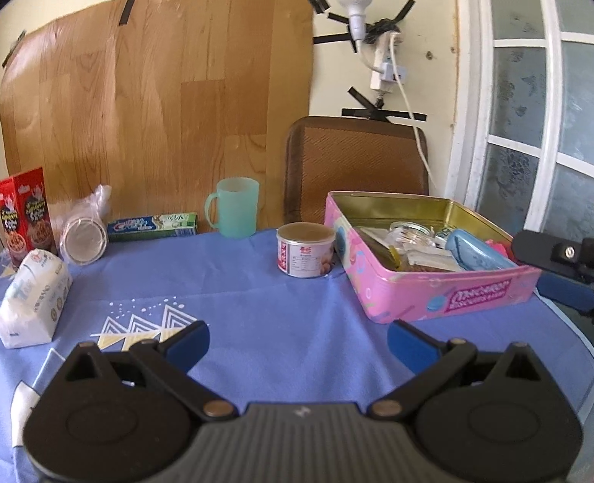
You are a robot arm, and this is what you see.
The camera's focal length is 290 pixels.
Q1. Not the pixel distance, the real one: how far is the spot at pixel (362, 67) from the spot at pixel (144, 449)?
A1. 65.3 centimetres.

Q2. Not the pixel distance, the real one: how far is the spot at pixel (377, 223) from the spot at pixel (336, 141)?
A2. 18.6 centimetres.

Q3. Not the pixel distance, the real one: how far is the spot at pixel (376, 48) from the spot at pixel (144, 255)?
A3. 59.6 centimetres.

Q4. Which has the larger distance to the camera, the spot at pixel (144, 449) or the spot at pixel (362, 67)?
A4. The spot at pixel (362, 67).

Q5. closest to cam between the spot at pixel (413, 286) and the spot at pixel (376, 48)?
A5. The spot at pixel (413, 286).

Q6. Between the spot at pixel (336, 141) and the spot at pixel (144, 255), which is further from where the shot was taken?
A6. The spot at pixel (336, 141).

